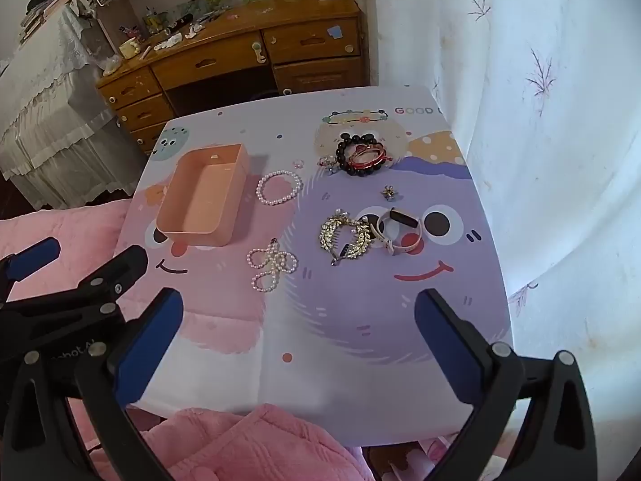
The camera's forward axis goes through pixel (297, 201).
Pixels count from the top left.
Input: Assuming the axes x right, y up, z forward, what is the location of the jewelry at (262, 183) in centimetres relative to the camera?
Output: (-6.3, 4.5, 46.4)
